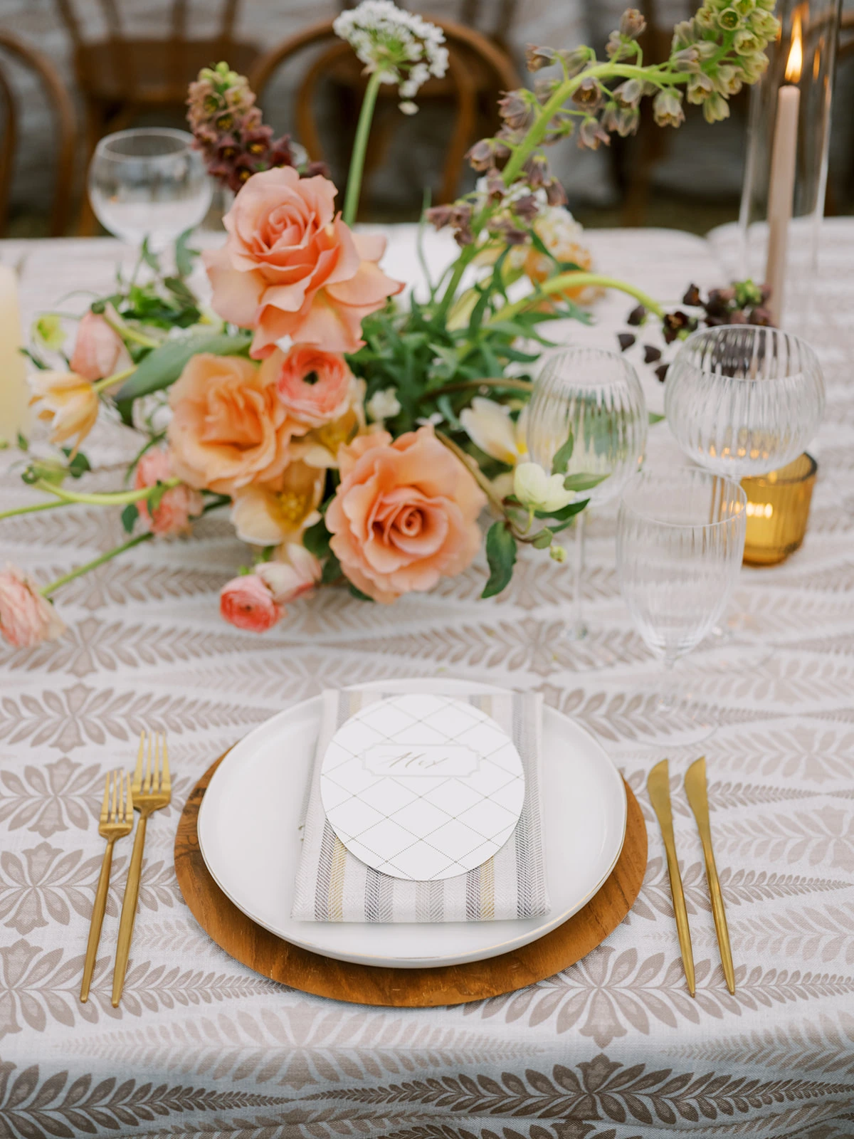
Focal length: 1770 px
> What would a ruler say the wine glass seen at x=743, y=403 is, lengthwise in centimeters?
Taking its longest dimension, the wine glass seen at x=743, y=403 measures about 24.7 centimetres.
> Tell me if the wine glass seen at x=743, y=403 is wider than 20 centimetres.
no
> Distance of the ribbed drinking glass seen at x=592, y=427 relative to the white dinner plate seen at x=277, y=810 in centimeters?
Measured point to point, the white dinner plate seen at x=277, y=810 and the ribbed drinking glass seen at x=592, y=427 are 34.5 centimetres apart.
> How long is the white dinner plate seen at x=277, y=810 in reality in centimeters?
At full length, the white dinner plate seen at x=277, y=810 measures close to 26.6 centimetres.
